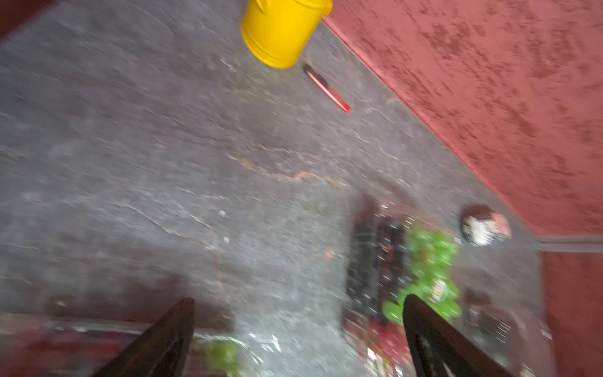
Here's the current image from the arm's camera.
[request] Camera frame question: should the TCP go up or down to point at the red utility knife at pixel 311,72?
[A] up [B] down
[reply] A
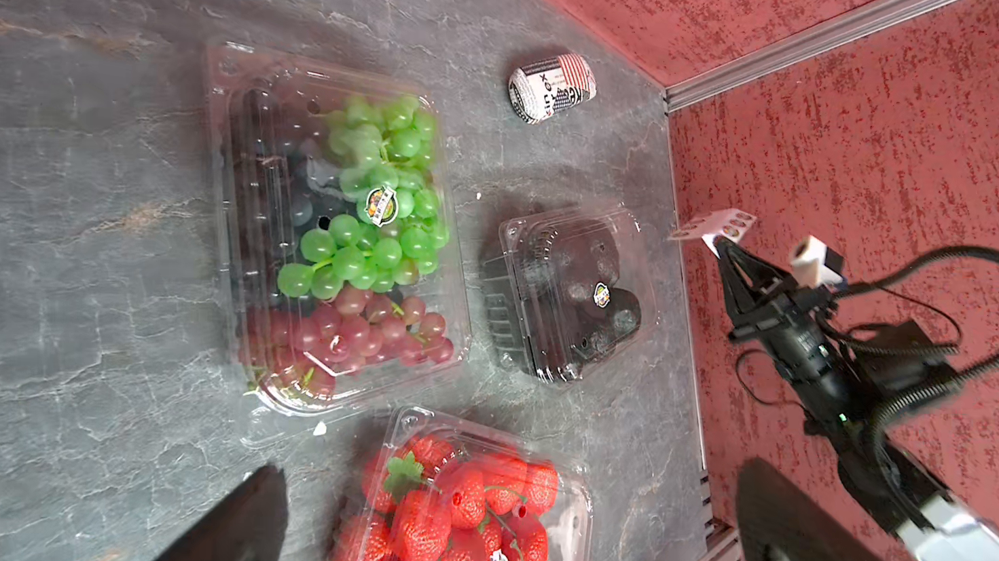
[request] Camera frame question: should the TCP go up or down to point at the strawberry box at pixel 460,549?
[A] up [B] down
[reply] B
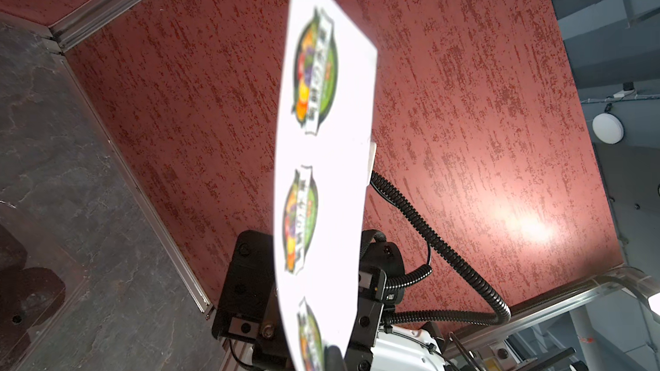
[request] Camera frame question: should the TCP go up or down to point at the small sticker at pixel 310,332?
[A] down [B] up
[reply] B
